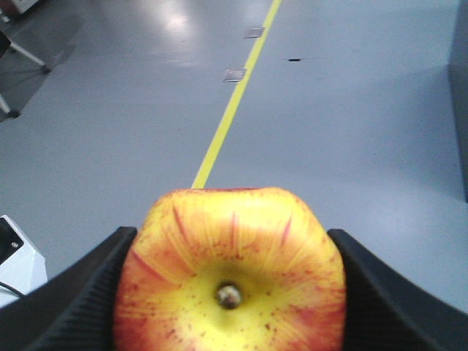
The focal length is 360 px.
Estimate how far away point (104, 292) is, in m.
0.092
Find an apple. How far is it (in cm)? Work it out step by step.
Location: (231, 270)
Endpoints: (123, 269), (343, 269)
Size in pixels = 343 - 123 = 220 px
True size: about 6.1 cm
Depth = focal length * true size / size in pixels = 360 * 6.1 / 220 = 10.0 cm
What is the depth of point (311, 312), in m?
0.096
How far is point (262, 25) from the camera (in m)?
2.430
